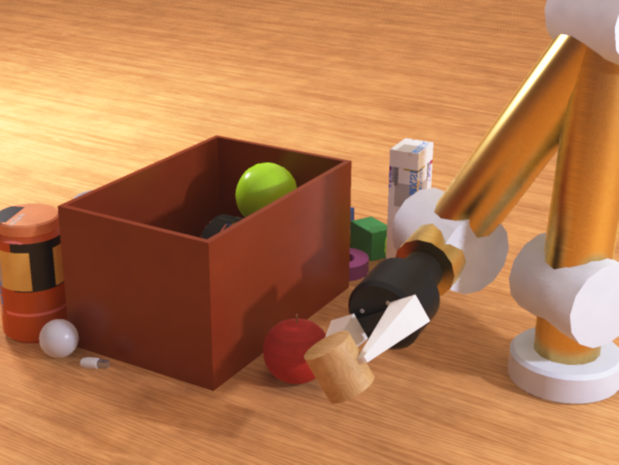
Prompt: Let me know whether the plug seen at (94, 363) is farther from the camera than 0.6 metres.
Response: yep

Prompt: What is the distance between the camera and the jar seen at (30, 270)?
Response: 1.22 metres

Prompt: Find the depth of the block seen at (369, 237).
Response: 1.47 metres

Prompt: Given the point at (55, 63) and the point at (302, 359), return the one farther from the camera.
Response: the point at (55, 63)

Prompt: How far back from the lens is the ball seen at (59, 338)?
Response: 1.21 metres

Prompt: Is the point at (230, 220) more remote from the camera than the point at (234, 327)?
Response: yep

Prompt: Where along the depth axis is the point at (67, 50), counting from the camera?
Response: 2.61 metres

